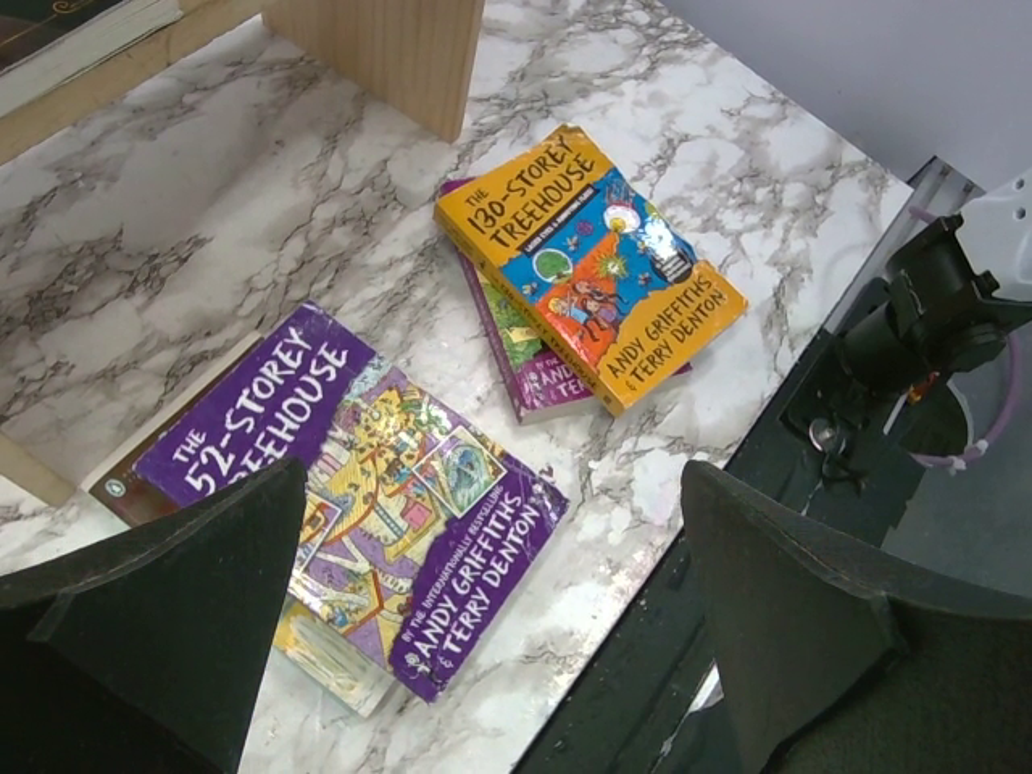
Query: If the wooden shelf leg seen at (407, 49) were exchanged with the orange-yellow book seen at (618, 294), would the wooden shelf leg seen at (407, 49) have to travel leftward in the camera's view?
Result: no
Query: If the arm must approach the orange-yellow book seen at (618, 294) from the side without crossing over the purple book seen at (428, 523) in the image, should it come from the left or right?
Result: right
